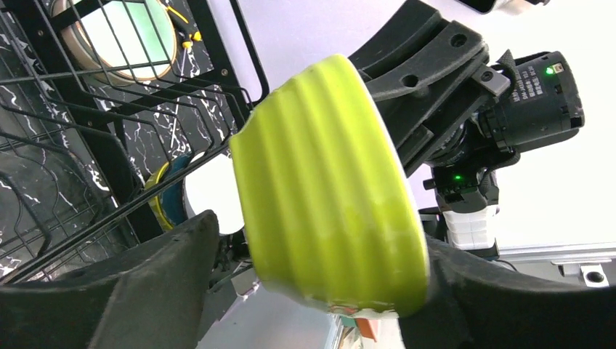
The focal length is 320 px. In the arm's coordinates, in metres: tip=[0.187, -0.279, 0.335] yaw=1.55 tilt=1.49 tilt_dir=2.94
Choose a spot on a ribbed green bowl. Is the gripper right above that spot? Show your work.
Ribbed green bowl: at (327, 188)
Going straight down, the gripper lands: left of the image
Error right in the image: about -0.054 m, ignoring height (the point only appears right of the landing spot because of the viewpoint)
Error up in the image: about -0.017 m
Image right, in the arm's axes = (cos(yaw), sin(yaw)) = (cos(1.55), sin(1.55)) = (0.021, 1.000)
Image up, in the arm's axes = (-sin(yaw), cos(yaw)) = (-1.000, 0.021)
Move = error right * image right + error up * image up = -0.054 * (0.021, 1.000) + (-0.017) * (-1.000, 0.021) = (0.016, -0.054) m
Goal = tip + move = (0.187, -0.279) + (0.016, -0.054) = (0.203, -0.333) m
Length of the move = sqrt(0.016^2 + (-0.054)^2) = 0.056 m
Lined up (within 0.02 m)? 0.056 >= 0.02, so no
